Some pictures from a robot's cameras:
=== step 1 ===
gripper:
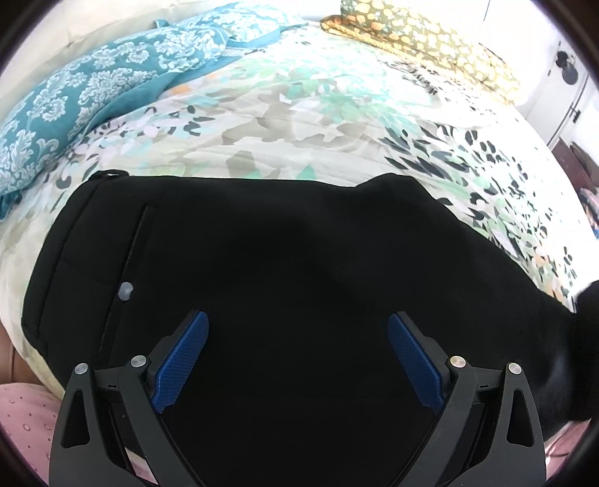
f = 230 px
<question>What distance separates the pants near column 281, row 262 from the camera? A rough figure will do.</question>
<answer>6 inches.</answer>
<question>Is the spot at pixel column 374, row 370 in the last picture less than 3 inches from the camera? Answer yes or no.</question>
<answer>No.</answer>
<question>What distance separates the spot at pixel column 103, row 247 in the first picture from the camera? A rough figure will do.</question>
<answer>5 inches.</answer>
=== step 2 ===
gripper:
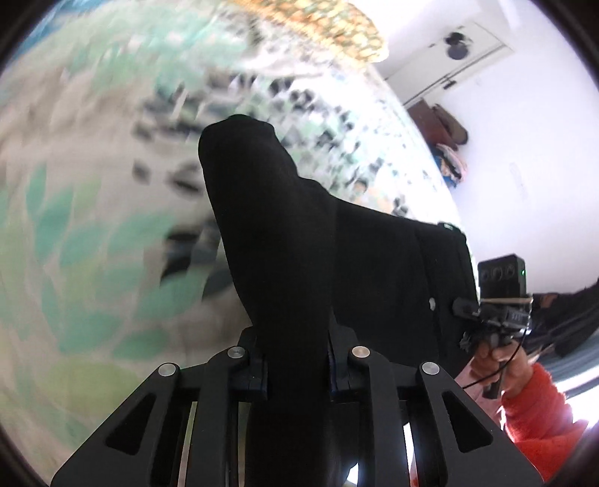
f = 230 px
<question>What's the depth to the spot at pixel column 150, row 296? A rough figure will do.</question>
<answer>6 inches.</answer>
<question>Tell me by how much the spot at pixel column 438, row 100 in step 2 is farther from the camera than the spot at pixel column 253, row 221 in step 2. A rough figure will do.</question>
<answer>69 inches.</answer>
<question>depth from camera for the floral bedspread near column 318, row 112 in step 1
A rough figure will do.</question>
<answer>12 inches.</answer>
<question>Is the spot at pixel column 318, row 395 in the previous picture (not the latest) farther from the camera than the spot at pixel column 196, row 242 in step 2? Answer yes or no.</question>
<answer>No.</answer>
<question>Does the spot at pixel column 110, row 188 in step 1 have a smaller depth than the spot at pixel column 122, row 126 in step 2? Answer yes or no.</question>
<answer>Yes.</answer>
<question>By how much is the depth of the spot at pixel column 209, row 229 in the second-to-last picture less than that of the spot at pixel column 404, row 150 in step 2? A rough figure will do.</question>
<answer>20 inches.</answer>
